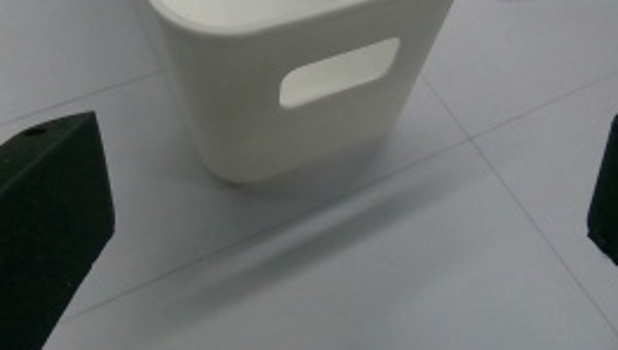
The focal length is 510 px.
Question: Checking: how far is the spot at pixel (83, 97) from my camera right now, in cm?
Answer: 22.6 cm

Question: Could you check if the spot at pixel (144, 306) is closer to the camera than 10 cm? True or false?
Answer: false

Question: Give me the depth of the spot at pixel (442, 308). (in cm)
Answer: 18.9 cm

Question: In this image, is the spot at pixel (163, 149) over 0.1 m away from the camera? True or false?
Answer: true

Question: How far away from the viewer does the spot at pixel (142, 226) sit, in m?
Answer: 0.198 m

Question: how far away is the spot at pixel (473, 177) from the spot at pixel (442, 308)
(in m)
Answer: 0.060 m

